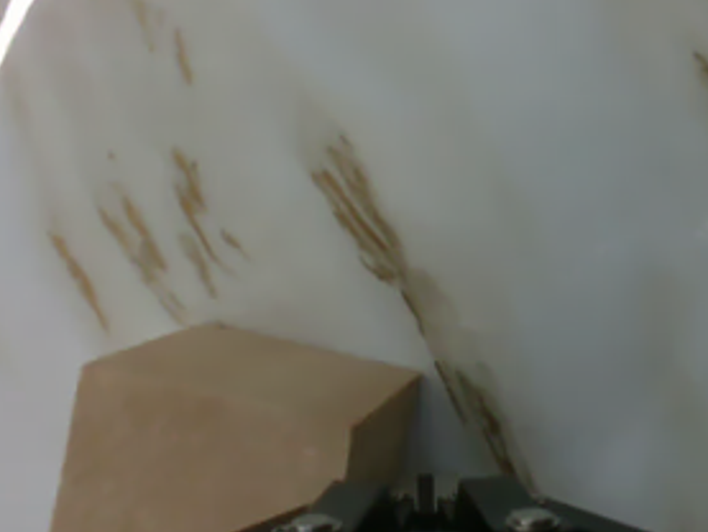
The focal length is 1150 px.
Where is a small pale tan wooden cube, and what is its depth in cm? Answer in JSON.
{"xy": [226, 418], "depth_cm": 22.7}
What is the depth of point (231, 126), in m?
0.293
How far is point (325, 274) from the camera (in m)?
0.288
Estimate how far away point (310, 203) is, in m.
0.289
